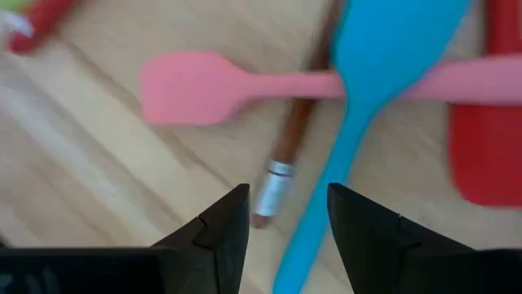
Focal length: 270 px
To line the gripper up with the pink spatula seen at (196, 86) along the image's horizontal axis, should it move left or right? -> Left.
Is the slim red utensil seen at (484, 126) beyond a 4 cm straight-line reach from the fingertips of the gripper? -> Yes.
Would the gripper fingertips overshoot the pink spatula seen at (196, 86) given a forward move of 2.5 cm? -> No.
